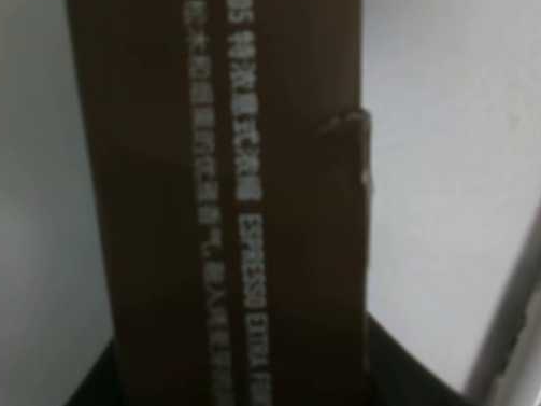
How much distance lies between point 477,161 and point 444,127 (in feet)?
0.04

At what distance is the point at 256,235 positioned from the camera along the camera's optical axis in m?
0.08

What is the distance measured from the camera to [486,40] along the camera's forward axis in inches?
5.29

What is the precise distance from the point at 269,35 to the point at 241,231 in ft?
0.07

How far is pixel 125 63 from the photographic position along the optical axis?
0.235 feet

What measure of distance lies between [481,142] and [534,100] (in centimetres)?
1.4

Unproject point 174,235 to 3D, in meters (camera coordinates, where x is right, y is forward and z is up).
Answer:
(-0.011, 0.078, -0.004)

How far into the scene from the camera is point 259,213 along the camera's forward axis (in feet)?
0.25

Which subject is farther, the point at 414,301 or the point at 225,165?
the point at 414,301

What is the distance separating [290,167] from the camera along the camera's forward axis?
0.248 ft

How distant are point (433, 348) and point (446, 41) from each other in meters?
0.07

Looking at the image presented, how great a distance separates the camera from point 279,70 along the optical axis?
72 mm

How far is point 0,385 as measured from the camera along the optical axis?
155 mm

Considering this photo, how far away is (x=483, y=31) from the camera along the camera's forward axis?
0.13m

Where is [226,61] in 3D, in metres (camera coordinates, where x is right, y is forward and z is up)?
(-0.005, 0.072, 0.016)

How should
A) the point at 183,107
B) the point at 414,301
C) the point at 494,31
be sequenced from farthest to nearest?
the point at 414,301, the point at 494,31, the point at 183,107

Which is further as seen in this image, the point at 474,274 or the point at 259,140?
the point at 474,274

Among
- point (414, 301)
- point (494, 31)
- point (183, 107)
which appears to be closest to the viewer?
point (183, 107)

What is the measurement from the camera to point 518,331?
6.16 inches

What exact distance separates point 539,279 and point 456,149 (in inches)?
1.50

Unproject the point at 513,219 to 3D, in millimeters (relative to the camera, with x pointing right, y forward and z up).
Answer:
(55, 148, -4)

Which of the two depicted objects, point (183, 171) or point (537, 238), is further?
point (537, 238)
